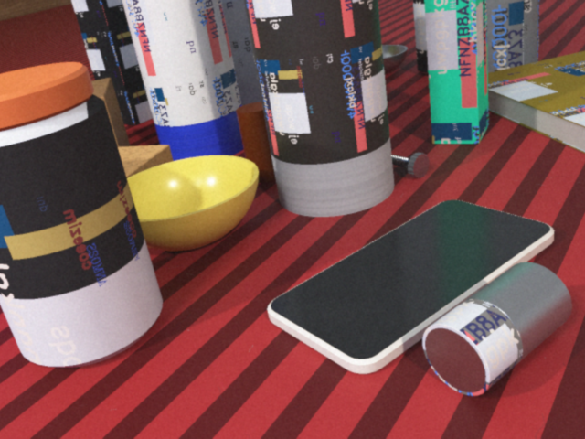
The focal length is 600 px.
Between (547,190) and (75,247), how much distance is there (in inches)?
11.99

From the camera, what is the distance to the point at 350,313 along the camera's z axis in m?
0.31

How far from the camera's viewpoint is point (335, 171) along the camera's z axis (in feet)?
1.35

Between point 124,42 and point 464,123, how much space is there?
420mm

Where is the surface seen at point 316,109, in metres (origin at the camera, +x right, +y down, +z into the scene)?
(0.016, -0.072, 0.394)

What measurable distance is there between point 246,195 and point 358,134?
0.09 m

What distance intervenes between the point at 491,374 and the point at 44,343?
8.35 inches

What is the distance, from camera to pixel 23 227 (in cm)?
27.0

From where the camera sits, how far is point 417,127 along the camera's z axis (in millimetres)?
568

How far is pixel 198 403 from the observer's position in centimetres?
27.5

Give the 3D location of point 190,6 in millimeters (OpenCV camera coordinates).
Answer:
(-88, -183, 515)

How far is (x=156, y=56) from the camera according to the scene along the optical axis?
0.53 m

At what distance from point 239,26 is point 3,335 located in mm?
389

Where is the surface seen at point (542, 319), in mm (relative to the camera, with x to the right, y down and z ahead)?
(105, 42, 258)

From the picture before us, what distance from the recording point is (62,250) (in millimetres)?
279

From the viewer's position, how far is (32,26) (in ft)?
8.32

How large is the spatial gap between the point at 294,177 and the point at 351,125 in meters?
0.06

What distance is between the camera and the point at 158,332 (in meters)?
0.33
